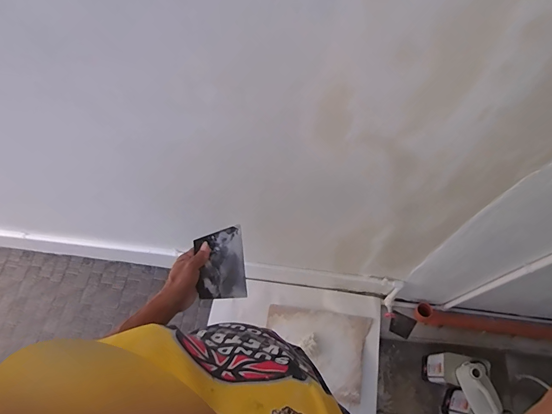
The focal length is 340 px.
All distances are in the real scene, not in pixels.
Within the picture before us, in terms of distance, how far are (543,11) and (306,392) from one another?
42.1 cm

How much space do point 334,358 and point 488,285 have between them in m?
0.656

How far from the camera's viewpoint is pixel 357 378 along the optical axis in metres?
1.319

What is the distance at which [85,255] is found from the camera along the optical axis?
170.8cm

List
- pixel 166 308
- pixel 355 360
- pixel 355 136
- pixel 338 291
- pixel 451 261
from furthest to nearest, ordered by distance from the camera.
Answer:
pixel 338 291 > pixel 355 360 > pixel 451 261 > pixel 166 308 > pixel 355 136

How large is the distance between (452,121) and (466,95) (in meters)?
0.050

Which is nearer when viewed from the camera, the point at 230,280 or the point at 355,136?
the point at 355,136

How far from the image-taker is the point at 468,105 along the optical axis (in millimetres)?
425

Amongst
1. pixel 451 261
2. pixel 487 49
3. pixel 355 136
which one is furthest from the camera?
pixel 451 261

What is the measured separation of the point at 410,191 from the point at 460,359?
0.912m

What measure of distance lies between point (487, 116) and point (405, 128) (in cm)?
10.5

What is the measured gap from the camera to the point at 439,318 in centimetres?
140.1

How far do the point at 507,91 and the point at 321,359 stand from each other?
1.254m

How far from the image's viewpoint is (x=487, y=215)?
67.0 centimetres

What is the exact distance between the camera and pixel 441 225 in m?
0.752

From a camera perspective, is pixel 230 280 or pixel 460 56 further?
pixel 230 280

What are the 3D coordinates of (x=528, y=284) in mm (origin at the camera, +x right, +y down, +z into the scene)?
(924, 285, 1201)

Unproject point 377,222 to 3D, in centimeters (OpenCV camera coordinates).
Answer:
(23.6, 3.7, 78.2)

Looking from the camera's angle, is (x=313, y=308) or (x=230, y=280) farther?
(x=313, y=308)

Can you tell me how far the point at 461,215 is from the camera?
27.39 inches

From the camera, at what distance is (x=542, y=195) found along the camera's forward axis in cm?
57.1

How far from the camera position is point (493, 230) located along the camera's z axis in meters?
0.723

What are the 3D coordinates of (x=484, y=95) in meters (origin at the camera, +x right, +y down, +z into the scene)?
(0.253, -0.135, 0.405)
